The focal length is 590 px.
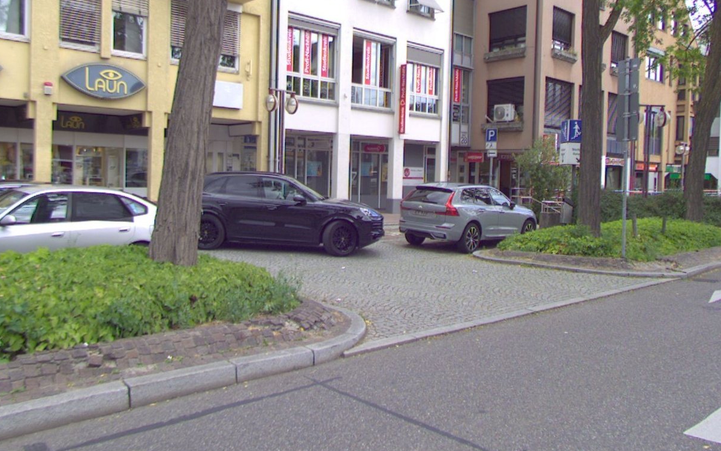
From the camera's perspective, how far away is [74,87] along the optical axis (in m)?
15.9

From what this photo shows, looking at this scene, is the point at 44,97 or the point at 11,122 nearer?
the point at 44,97

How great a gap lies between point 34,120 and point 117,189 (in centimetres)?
820

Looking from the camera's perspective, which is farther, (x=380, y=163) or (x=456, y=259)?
(x=380, y=163)

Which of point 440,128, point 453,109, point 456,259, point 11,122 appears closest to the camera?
point 456,259

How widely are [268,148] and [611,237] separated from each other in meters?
11.7

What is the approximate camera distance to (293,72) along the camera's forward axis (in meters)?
21.1

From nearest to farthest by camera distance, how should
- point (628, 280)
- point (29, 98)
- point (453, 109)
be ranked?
point (628, 280)
point (29, 98)
point (453, 109)

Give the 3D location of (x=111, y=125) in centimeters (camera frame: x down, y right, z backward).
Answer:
(-313, -815, -1892)

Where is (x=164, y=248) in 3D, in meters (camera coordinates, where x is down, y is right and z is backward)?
(0.24, -2.13, -6.40)

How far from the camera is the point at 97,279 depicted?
16.9ft

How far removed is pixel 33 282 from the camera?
15.7 feet

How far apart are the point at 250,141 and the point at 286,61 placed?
3.77m

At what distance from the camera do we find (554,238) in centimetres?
1300

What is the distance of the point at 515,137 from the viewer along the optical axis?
1134 inches

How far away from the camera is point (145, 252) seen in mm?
6560

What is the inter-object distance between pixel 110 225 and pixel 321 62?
1457cm

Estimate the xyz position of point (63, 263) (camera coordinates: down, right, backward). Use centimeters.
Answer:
(35, -286, -562)

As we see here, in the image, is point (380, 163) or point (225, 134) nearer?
point (225, 134)

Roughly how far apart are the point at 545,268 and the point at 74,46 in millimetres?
13348

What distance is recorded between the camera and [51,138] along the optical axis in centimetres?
1785

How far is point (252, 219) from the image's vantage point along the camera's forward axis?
503 inches

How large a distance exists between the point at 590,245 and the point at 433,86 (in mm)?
15517
